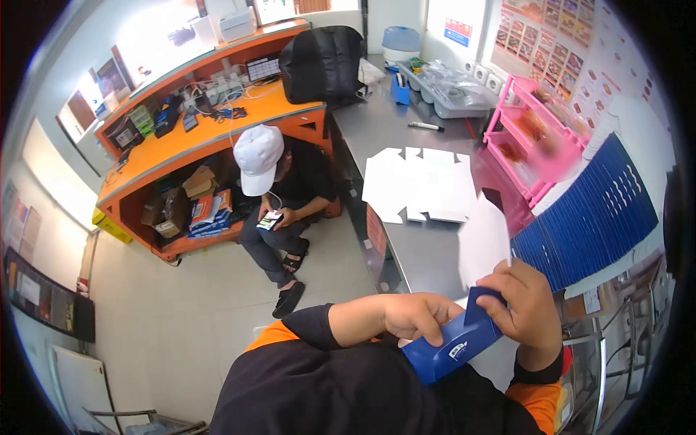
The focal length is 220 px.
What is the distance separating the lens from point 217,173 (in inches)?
58.31

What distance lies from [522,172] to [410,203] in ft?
1.733

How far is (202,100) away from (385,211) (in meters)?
1.120

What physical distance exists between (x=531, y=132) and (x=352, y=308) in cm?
84.9

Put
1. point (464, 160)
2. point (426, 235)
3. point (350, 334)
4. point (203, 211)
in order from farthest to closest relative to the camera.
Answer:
point (203, 211) > point (464, 160) > point (426, 235) > point (350, 334)

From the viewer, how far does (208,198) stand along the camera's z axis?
56.27 inches

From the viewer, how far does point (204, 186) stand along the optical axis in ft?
4.579

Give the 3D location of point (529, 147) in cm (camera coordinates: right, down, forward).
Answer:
(61.9, -24.1, 50.3)

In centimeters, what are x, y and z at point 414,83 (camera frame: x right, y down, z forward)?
(35.9, -67.4, 89.9)

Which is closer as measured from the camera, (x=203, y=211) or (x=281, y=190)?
(x=203, y=211)

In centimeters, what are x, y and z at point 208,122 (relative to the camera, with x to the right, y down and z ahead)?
(-65.1, -48.6, 87.8)

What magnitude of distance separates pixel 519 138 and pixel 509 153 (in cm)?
20.1

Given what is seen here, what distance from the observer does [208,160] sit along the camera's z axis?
1346 mm

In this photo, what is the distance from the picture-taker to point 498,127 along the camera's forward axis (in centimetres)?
71.7

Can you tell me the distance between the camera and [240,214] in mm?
1422

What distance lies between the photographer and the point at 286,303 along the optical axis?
125.0 centimetres

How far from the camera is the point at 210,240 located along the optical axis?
4.573ft

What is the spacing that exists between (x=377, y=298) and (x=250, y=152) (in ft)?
1.966

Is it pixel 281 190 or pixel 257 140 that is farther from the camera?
pixel 281 190

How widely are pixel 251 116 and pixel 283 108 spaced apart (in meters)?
0.148

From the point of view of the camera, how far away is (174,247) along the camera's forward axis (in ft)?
4.478

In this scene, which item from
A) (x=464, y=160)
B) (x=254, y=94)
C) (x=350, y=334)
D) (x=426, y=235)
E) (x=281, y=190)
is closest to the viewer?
(x=350, y=334)
